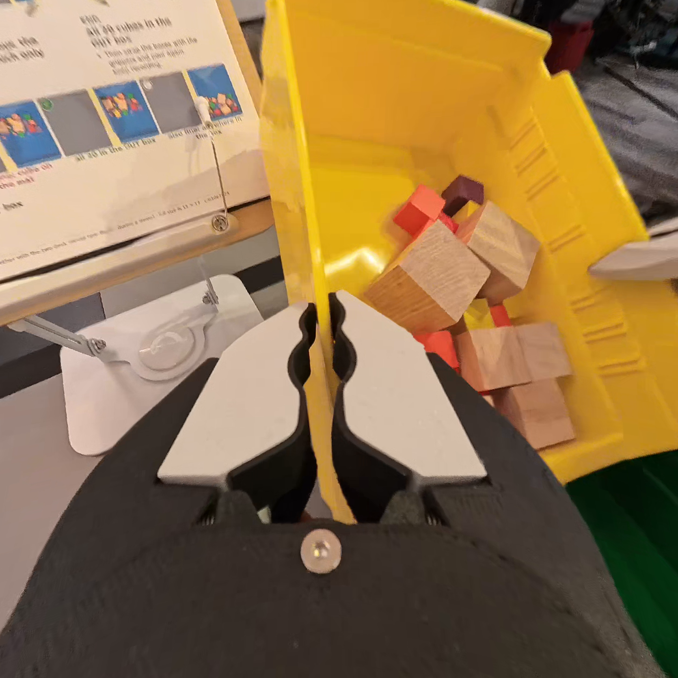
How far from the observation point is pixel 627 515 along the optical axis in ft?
0.940

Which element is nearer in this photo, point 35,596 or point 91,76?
point 35,596

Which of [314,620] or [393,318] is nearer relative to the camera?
[314,620]

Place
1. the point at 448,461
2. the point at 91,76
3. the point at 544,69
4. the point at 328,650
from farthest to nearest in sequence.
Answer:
the point at 544,69 > the point at 91,76 > the point at 448,461 > the point at 328,650

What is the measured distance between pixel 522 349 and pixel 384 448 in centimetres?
19.4

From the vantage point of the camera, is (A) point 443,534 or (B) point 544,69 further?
(B) point 544,69

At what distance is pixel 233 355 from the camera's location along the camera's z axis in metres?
0.092

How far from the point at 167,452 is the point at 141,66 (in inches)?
11.09

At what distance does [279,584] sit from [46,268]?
0.263 metres

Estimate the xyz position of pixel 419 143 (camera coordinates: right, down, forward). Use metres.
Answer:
(0.070, -0.173, 0.285)

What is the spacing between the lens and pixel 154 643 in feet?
0.136

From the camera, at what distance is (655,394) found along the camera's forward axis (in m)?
0.206

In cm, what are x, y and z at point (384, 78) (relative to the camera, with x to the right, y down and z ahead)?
(3.2, -18.7, 22.7)

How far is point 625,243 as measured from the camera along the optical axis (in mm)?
207

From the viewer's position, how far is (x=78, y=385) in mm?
348

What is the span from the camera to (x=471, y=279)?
0.211 meters

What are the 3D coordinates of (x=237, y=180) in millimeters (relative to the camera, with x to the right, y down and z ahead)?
(-81, -125, 248)

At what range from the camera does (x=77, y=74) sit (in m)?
0.202

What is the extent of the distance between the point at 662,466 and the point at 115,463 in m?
0.335

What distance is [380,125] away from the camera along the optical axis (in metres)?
0.260

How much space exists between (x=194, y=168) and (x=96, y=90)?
0.247 feet

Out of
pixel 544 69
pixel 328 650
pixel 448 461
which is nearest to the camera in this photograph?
pixel 328 650

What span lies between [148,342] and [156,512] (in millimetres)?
369
